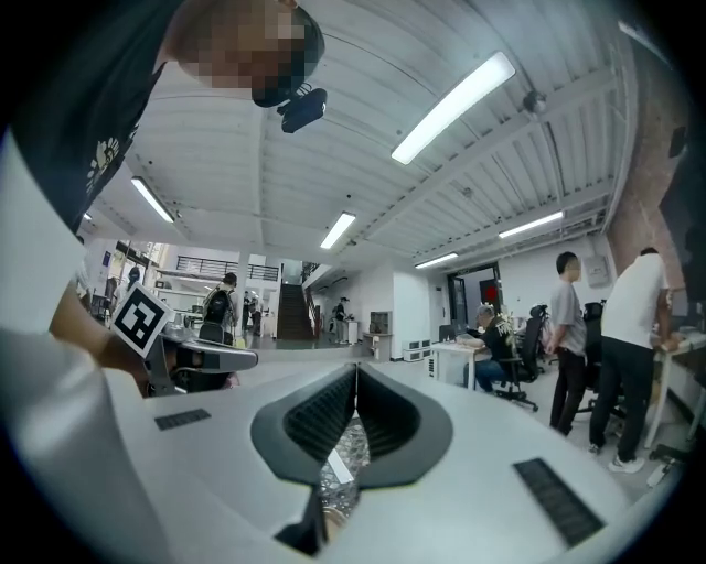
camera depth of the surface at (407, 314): 420.5cm
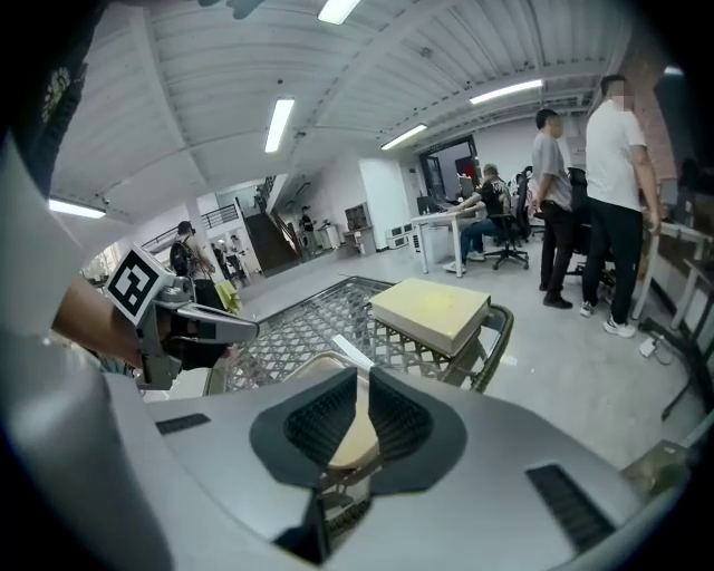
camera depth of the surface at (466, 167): 362.0cm
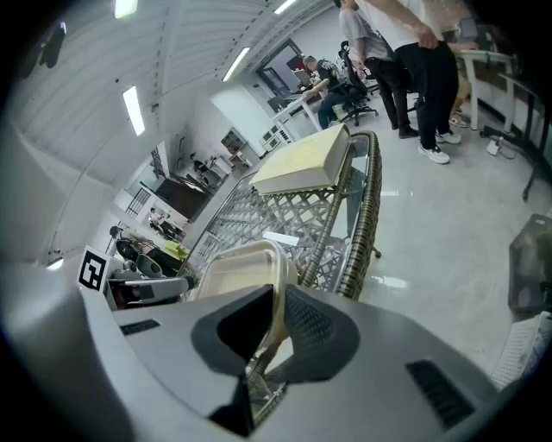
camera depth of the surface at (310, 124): 215.3cm
